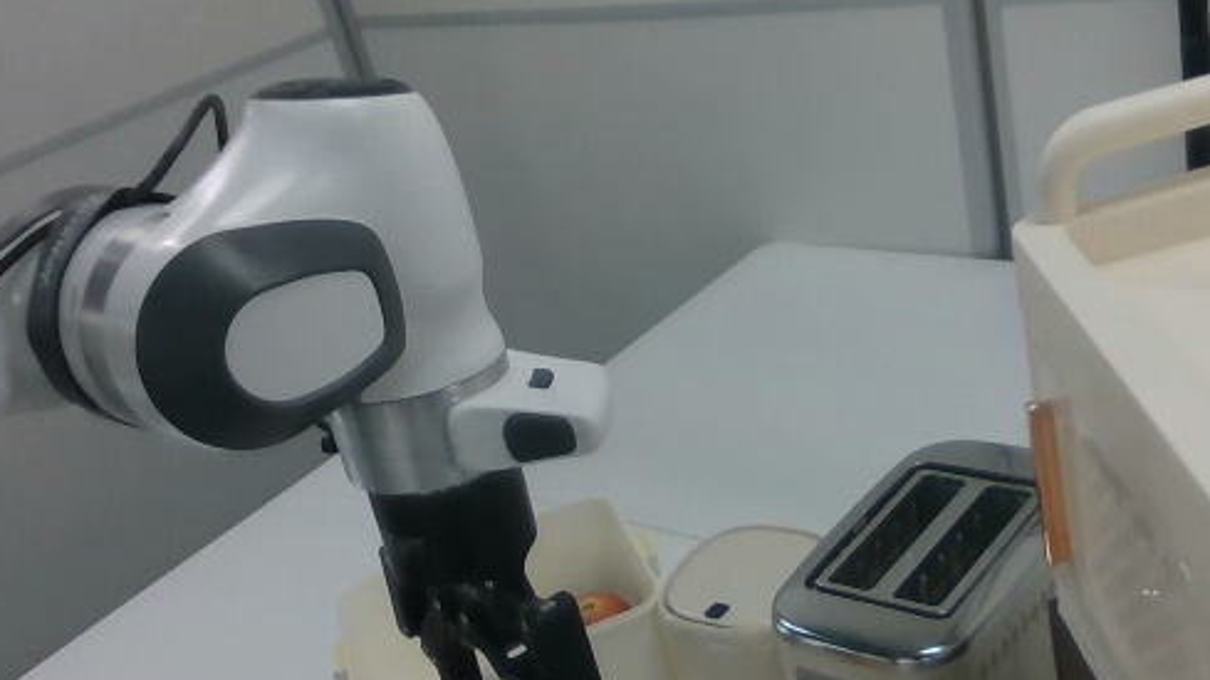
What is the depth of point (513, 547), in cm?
72.5
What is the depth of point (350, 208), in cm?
61.6
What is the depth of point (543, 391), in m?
0.686
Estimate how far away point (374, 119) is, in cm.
61.6
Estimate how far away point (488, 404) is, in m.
0.674
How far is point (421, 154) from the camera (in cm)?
63.4
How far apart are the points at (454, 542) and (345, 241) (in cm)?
16.0
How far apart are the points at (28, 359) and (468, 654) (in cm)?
28.1
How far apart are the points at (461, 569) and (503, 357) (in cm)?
10.3
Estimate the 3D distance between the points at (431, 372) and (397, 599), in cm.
19.0
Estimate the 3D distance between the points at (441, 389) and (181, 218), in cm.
13.1
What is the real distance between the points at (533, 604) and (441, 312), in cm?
14.8
